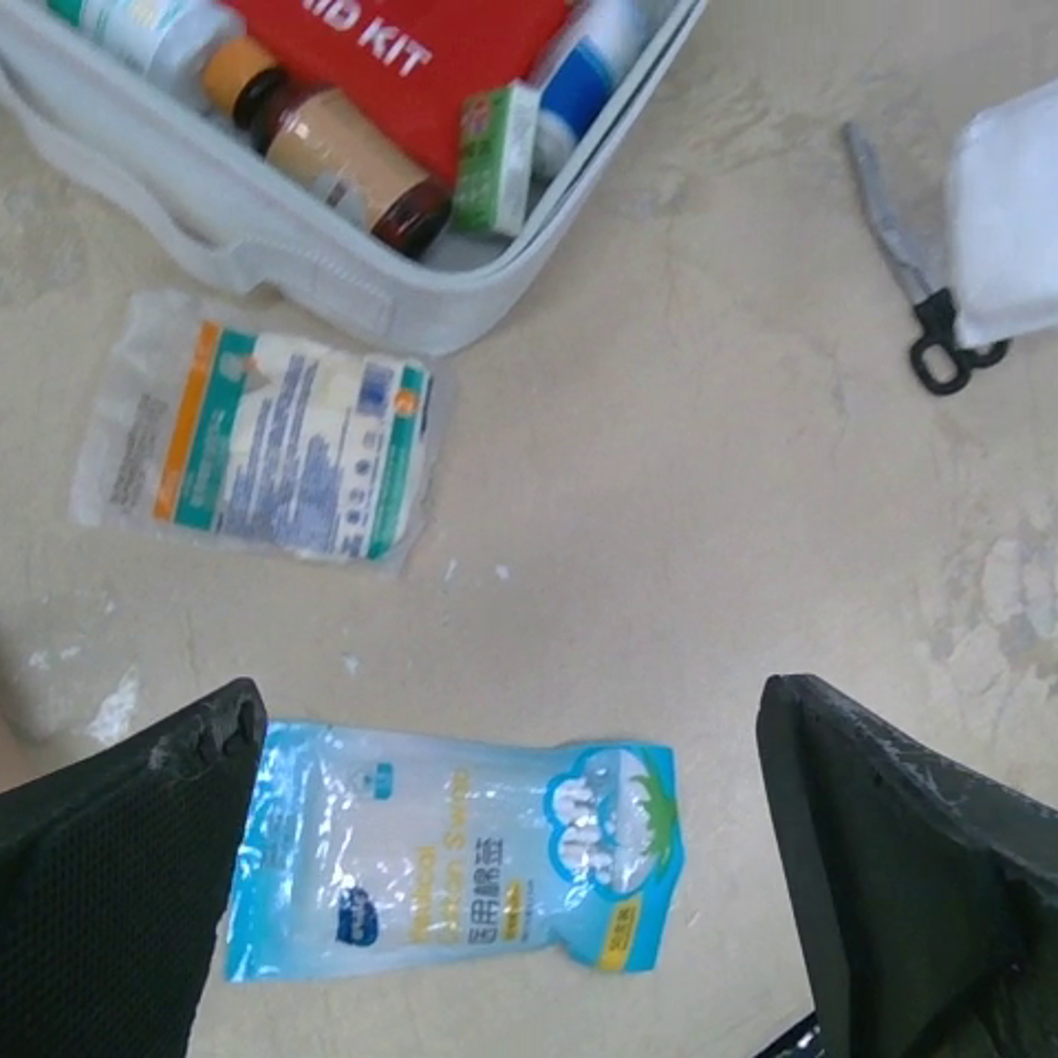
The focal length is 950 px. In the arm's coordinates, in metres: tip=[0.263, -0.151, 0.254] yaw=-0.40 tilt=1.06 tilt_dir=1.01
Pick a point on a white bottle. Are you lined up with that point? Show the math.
White bottle: pixel (594, 54)
Spot straight below the gripper: (384, 721)
Gap right in the picture: about 0.068 m
Gap up in the picture: about 0.274 m
Picture right, in the arm's axes = (cos(yaw), sin(yaw)) = (cos(-0.40), sin(-0.40)) = (0.921, -0.389)
Picture up, in the arm's axes = (-sin(yaw), cos(yaw)) = (0.389, 0.921)
Move = gap right * picture right + gap up * picture up = 0.068 * (0.921, -0.389) + 0.274 * (0.389, 0.921) = (0.169, 0.226) m
Target = tip + move = (0.263, -0.151) + (0.169, 0.226) = (0.432, 0.075) m
Distance to move = sqrt(0.169^2 + 0.226^2) = 0.282 m
Lined up (within 0.02 m)? 0.282 >= 0.02, so no
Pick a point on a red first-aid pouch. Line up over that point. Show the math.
Red first-aid pouch: pixel (411, 54)
Spot straight below the gripper: (384, 721)
Gap right in the picture: about -0.007 m, after correcting for the viewing angle (in raw pixels, the point is right of the landing spot)
Gap up in the picture: about 0.270 m
Picture right, in the arm's axes = (cos(yaw), sin(yaw)) = (cos(-0.40), sin(-0.40)) = (0.921, -0.389)
Picture up, in the arm's axes = (-sin(yaw), cos(yaw)) = (0.389, 0.921)
Move = gap right * picture right + gap up * picture up = -0.007 * (0.921, -0.389) + 0.270 * (0.389, 0.921) = (0.099, 0.251) m
Target = tip + move = (0.263, -0.151) + (0.099, 0.251) = (0.362, 0.100) m
Distance to move = sqrt(0.099^2 + 0.251^2) = 0.270 m
Lined up before moving (within 0.02 m)? 0.270 >= 0.02, so no
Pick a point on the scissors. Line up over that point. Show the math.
Scissors: pixel (931, 298)
Spot straight below the gripper: (384, 721)
Gap right in the picture: about 0.262 m
Gap up in the picture: about 0.213 m
Picture right, in the arm's axes = (cos(yaw), sin(yaw)) = (cos(-0.40), sin(-0.40)) = (0.921, -0.389)
Picture up, in the arm's axes = (-sin(yaw), cos(yaw)) = (0.389, 0.921)
Move = gap right * picture right + gap up * picture up = 0.262 * (0.921, -0.389) + 0.213 * (0.389, 0.921) = (0.324, 0.094) m
Target = tip + move = (0.263, -0.151) + (0.324, 0.094) = (0.587, -0.057) m
Distance to move = sqrt(0.324^2 + 0.094^2) = 0.337 m
Lined up before moving (within 0.02 m)? 0.337 >= 0.02, so no
